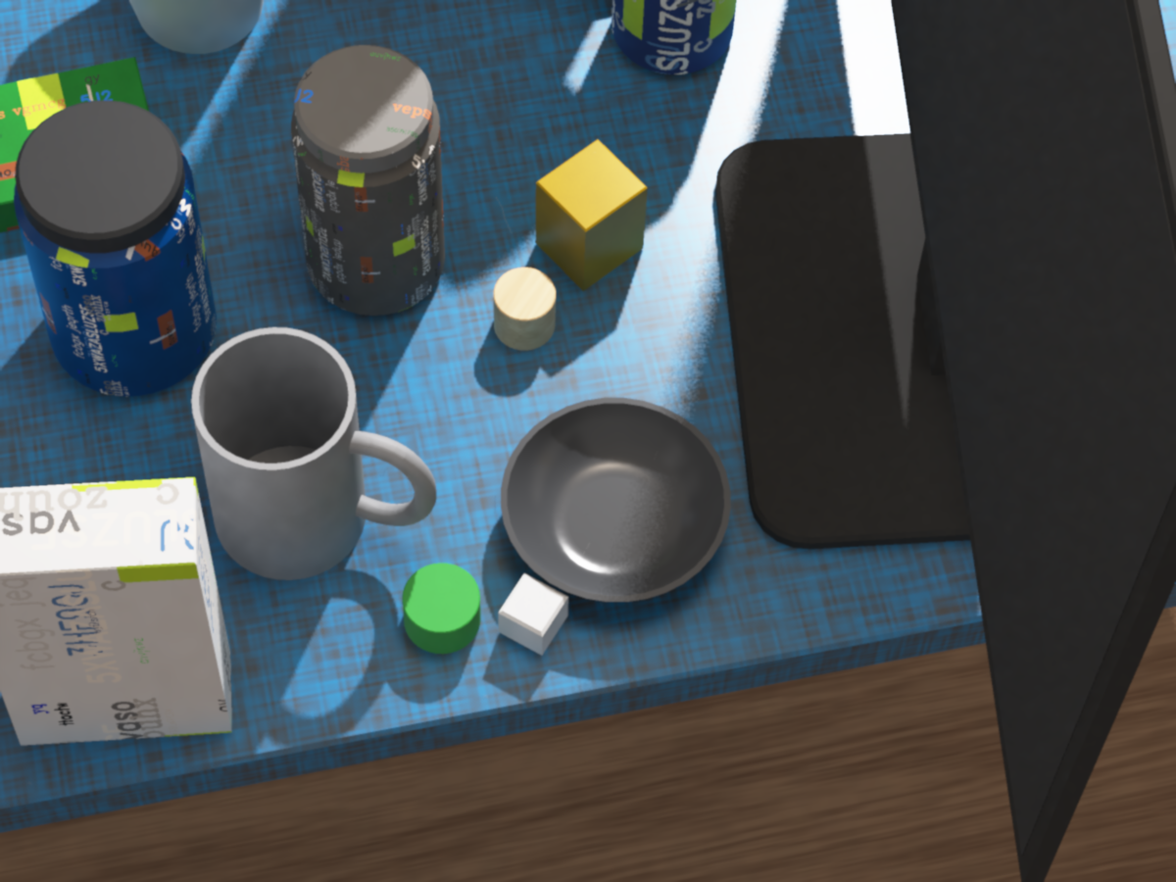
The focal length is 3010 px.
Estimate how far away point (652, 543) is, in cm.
136.5
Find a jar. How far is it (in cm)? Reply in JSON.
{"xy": [369, 179], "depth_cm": 132.0}
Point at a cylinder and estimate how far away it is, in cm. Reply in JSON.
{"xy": [441, 608], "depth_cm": 132.6}
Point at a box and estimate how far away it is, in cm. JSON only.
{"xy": [110, 613], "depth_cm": 120.6}
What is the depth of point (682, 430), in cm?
137.2
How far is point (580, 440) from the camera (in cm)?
138.0
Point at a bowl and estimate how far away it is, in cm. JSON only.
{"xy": [615, 499], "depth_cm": 137.5}
